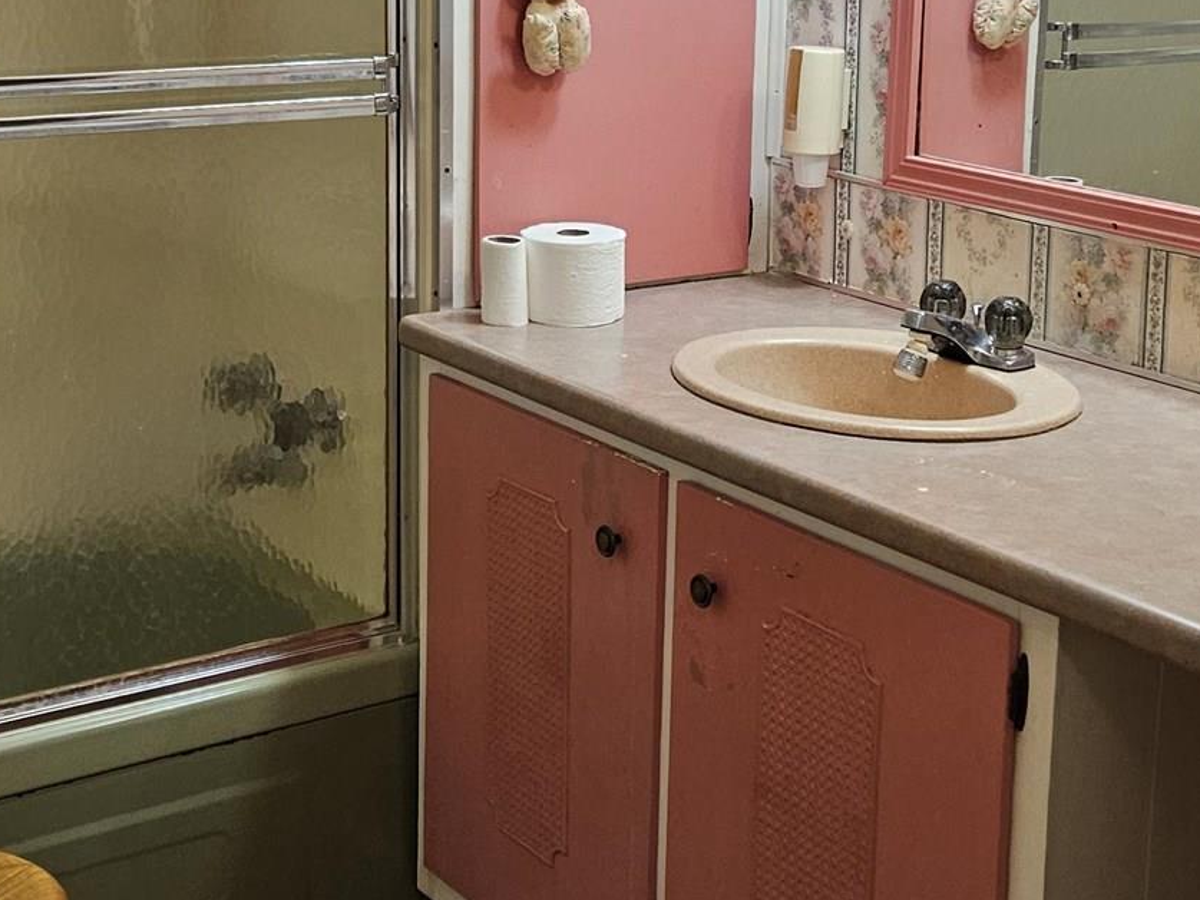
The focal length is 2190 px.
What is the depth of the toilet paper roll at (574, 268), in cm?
267.9
